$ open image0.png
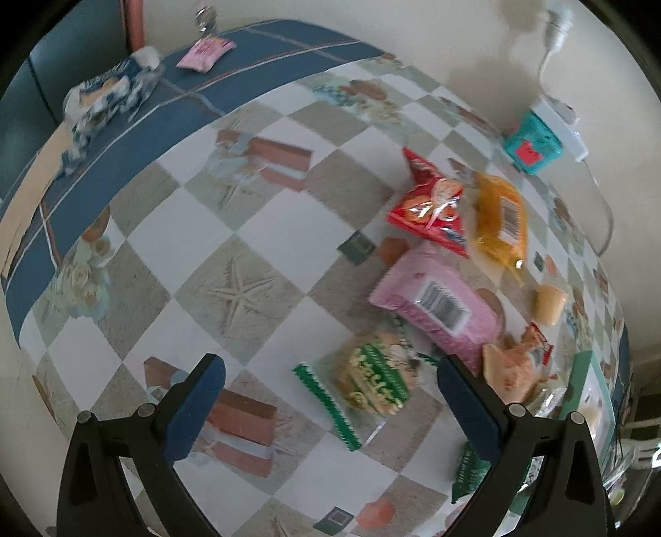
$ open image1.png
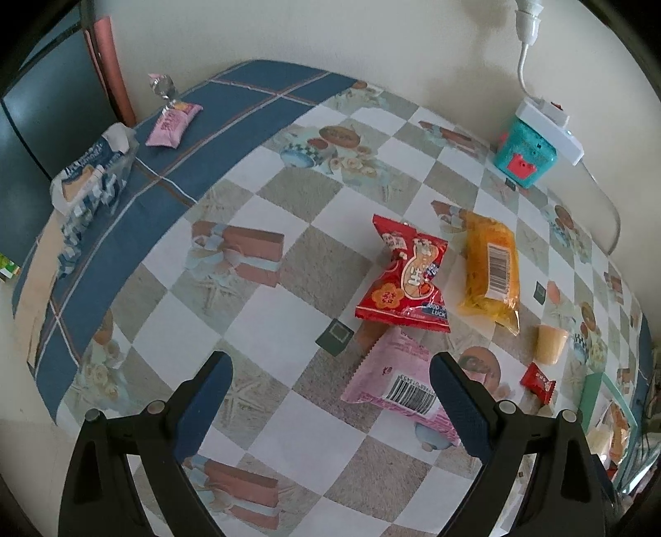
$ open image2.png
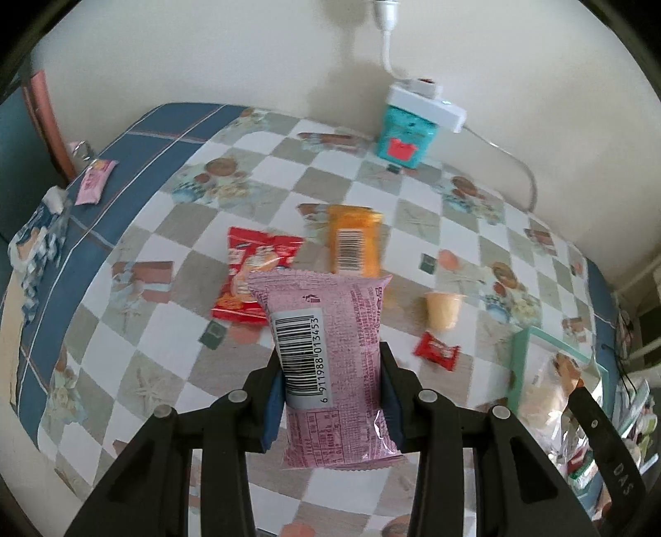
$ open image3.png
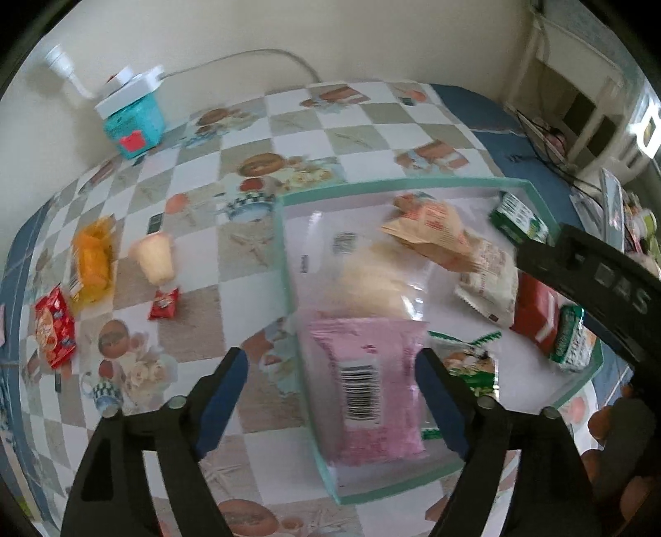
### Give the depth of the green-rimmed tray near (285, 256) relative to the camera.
About 18.0 centimeters

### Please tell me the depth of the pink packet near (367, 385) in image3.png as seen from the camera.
About 12.2 centimeters

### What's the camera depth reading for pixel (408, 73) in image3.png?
About 34.0 centimeters

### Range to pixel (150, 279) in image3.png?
About 18.2 centimeters

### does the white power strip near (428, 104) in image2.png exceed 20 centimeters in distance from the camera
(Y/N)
Y

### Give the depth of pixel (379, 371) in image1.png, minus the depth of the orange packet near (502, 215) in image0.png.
-2.8 centimeters

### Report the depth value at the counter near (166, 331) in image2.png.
About 20.5 centimeters

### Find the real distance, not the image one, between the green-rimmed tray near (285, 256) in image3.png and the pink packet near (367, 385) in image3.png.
About 10.5 centimeters

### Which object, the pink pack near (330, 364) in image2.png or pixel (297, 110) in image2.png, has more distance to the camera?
Pixel (297, 110) in image2.png

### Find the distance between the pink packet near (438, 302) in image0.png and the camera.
About 14.3 centimeters

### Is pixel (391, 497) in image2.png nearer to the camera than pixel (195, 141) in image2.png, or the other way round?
Pixel (391, 497) in image2.png

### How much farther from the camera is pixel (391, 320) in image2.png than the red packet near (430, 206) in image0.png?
8.4 centimeters

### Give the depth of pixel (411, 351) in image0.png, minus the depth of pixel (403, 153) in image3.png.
-11.2 centimeters

